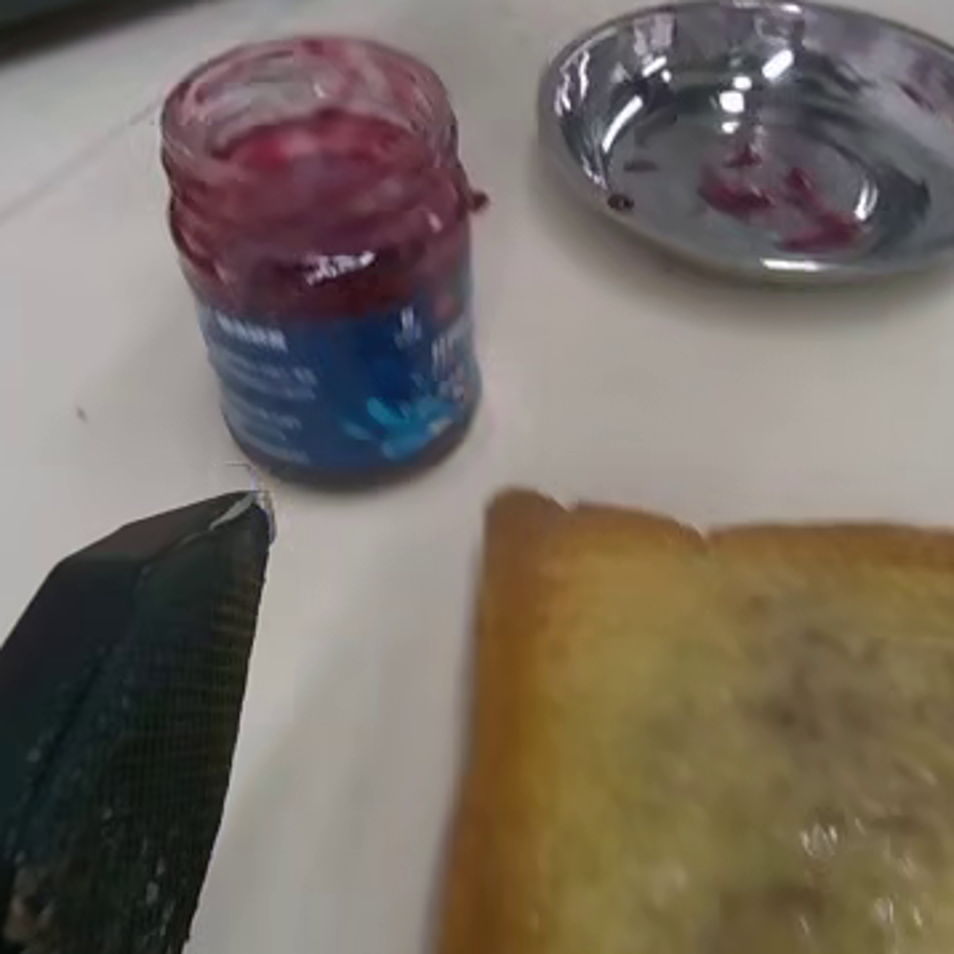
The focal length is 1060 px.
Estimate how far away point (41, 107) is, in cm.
34.2
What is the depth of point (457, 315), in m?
0.215
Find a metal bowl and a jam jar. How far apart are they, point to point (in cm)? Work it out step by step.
Metal bowl: pixel (766, 137), depth ≈ 32.7 cm
Jam jar: pixel (321, 195), depth ≈ 18.3 cm
Difference across the image ≈ 11.7 cm
Depth difference = 32.7 − 18.3 = 14.4 cm
Distance = √(difference across the image² + depth difference²) = √(11.7² + 14.4²) = 18.6 cm
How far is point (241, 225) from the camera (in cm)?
18.2
